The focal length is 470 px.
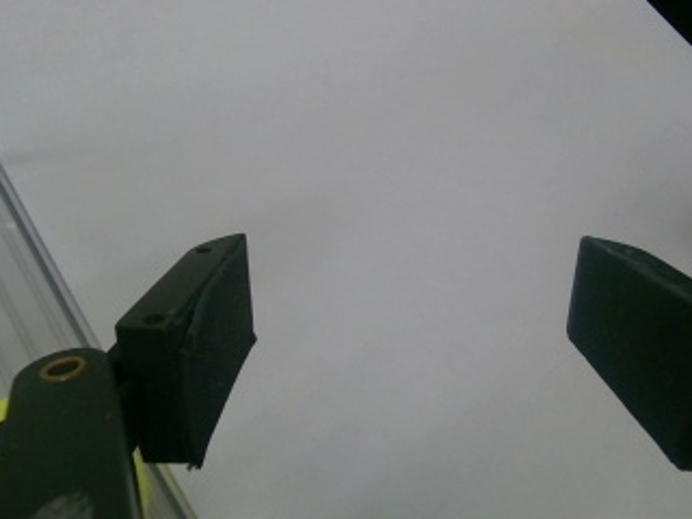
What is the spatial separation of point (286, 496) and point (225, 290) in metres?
0.13

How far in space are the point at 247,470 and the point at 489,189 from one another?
20.7 centimetres

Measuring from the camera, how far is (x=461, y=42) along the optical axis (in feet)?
1.11

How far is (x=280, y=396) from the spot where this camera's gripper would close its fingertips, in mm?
113

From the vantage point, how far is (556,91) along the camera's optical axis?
0.35 meters

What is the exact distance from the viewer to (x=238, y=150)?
247 mm

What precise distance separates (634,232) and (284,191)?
0.24m

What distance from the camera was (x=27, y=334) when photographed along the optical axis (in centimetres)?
18.4

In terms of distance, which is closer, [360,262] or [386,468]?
[386,468]

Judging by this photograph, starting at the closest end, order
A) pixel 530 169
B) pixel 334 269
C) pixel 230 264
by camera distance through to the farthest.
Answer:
pixel 230 264
pixel 334 269
pixel 530 169

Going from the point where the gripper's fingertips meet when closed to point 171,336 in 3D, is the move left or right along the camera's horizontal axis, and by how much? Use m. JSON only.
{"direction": "left", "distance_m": 0.039}

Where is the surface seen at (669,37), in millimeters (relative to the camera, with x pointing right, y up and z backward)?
(311, 213, -436)

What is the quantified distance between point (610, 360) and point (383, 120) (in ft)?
0.74

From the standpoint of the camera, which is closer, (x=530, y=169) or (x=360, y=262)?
(x=360, y=262)

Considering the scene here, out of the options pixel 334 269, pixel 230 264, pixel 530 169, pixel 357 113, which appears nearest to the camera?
pixel 230 264

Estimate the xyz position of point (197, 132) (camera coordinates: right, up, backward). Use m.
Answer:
(-0.076, 0.065, -0.244)

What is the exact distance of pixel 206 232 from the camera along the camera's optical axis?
223 mm

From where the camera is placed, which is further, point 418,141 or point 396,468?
point 418,141

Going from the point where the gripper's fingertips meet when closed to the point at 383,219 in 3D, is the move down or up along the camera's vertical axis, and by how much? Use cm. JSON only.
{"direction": "up", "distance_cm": 2.4}

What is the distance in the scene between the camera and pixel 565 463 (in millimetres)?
224

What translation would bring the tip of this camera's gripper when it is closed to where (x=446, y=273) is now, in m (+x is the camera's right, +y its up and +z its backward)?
(0.040, -0.006, -0.140)

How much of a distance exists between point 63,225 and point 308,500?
0.15 m

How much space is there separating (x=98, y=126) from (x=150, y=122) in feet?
0.08

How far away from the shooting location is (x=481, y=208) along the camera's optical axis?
10.97 inches

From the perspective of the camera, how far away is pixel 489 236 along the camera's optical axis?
27.1 centimetres

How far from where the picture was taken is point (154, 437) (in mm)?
72

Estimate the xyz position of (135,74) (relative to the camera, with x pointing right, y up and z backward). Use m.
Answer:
(-0.110, 0.097, -0.248)
